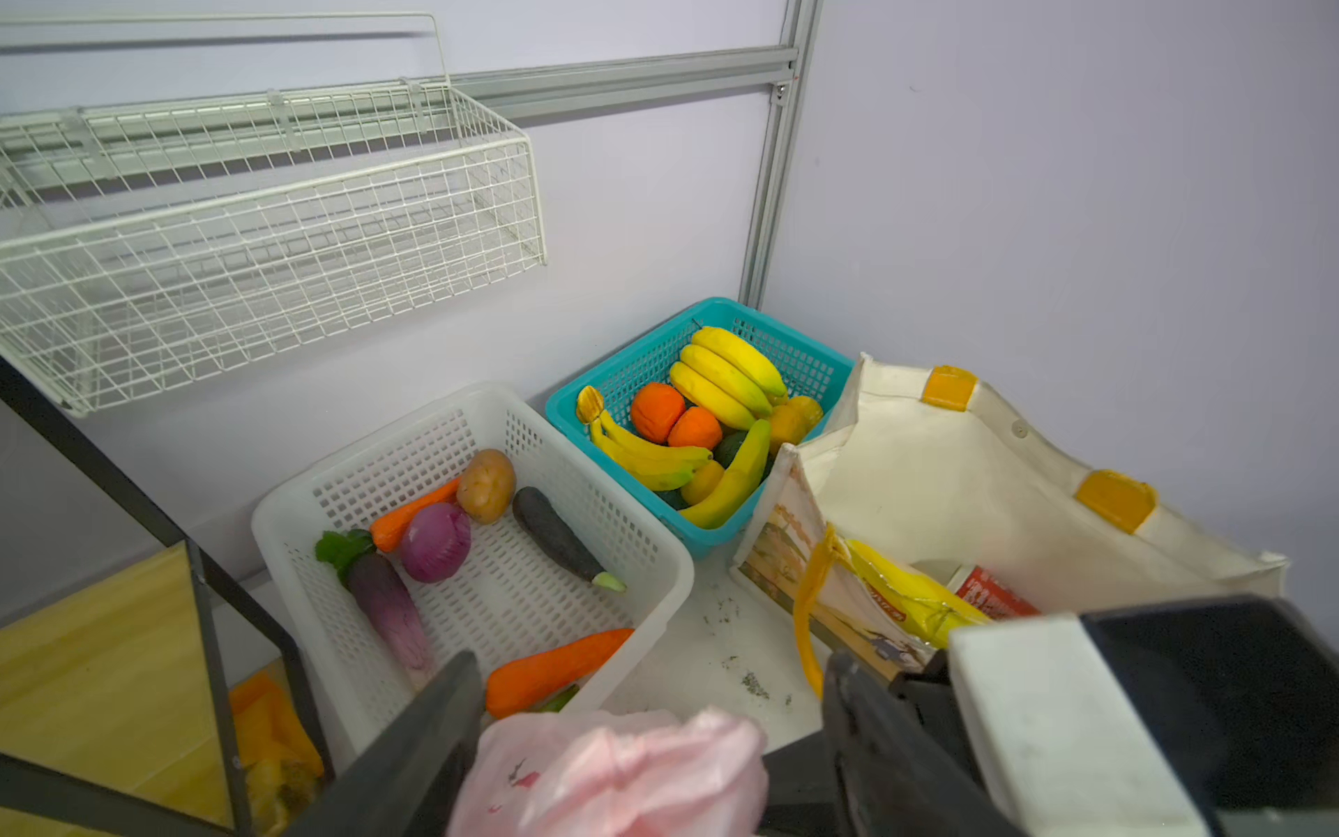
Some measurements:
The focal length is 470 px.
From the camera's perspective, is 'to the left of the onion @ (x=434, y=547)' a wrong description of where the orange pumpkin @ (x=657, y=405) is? yes
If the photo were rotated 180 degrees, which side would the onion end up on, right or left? right
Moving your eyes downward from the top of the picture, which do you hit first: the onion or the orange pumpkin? the orange pumpkin
